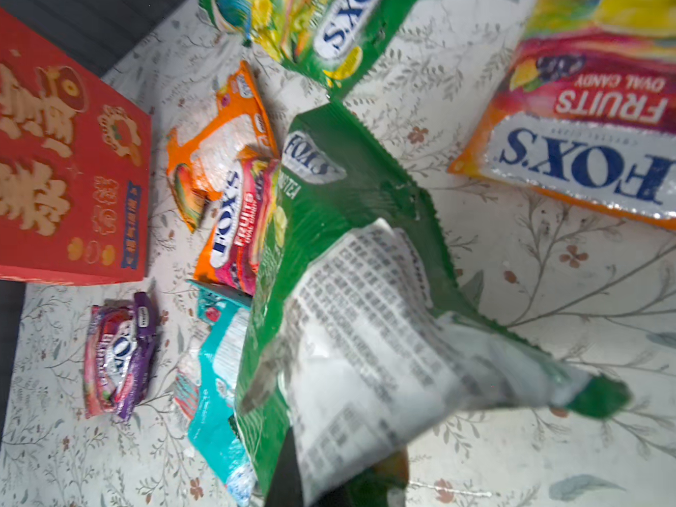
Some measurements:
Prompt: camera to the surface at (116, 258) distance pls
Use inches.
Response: 15.1 in

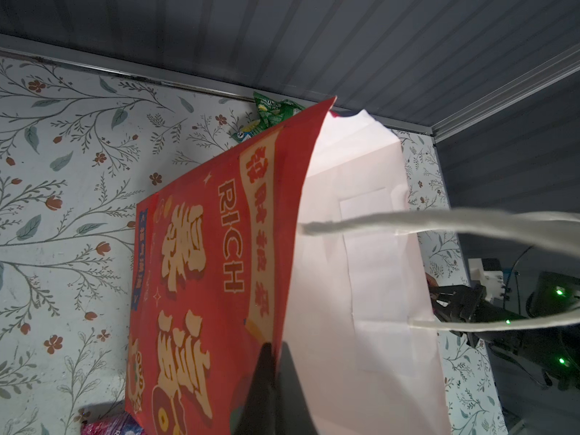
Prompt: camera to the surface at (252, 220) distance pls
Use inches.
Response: 3.9 in

